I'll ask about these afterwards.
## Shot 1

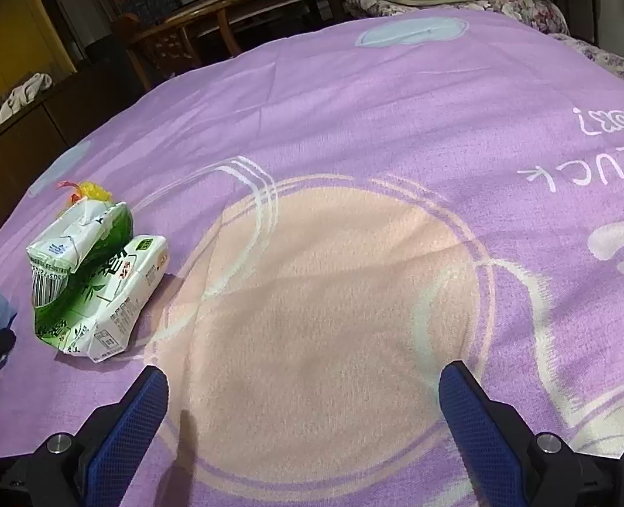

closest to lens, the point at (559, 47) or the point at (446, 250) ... The point at (446, 250)
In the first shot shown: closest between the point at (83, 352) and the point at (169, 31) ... The point at (83, 352)
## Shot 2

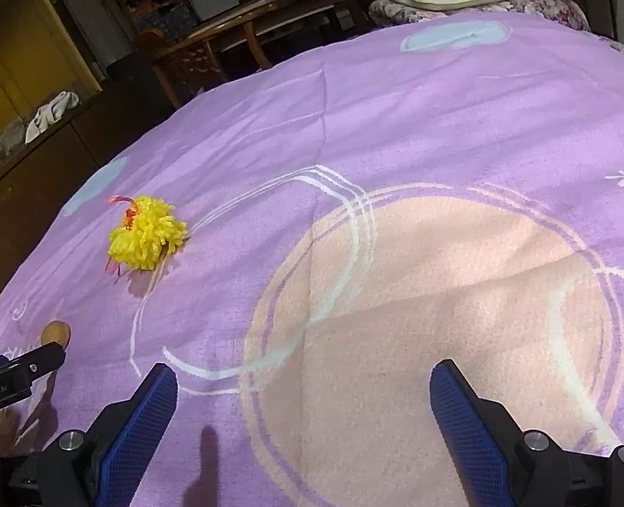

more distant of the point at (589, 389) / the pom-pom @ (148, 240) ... The pom-pom @ (148, 240)
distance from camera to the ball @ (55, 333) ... 0.221 metres
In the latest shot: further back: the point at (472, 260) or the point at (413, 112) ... The point at (413, 112)
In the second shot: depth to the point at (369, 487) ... 0.092 metres
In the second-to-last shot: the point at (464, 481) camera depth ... 0.079 metres
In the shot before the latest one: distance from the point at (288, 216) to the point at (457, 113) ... 0.133 metres
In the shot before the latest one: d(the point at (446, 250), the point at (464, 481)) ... 0.090 metres
